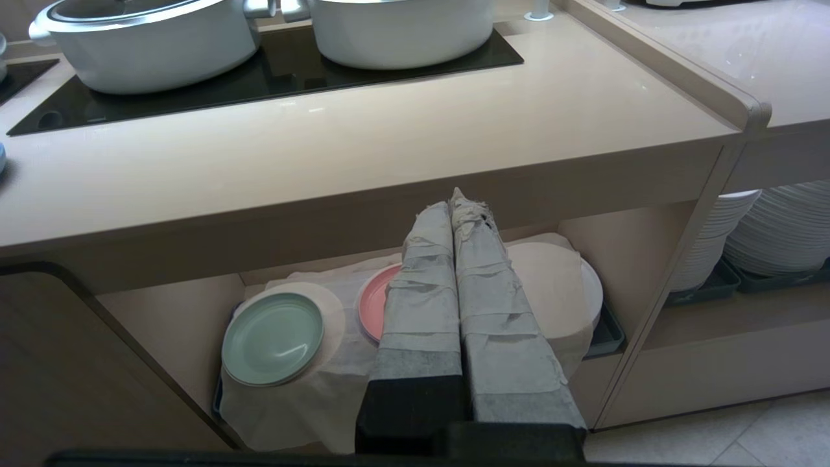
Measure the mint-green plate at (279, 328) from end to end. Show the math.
True span ~ 19.2 cm
Endpoints: (244, 383), (301, 295)
Span in pixels = sqrt((301 - 244)**2 + (383 - 295)**2) = 105 px
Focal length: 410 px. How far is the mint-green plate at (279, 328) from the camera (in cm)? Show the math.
Depth = focal length * true span / span in pixels = 410 * 19.2 / 105 = 75.0 cm
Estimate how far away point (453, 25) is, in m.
0.624
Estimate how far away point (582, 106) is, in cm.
52.9
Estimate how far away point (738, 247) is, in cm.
89.0
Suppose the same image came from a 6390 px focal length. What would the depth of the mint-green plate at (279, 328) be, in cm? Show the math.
Depth = focal length * true span / span in pixels = 6390 * 19.2 / 105 = 1168.5 cm
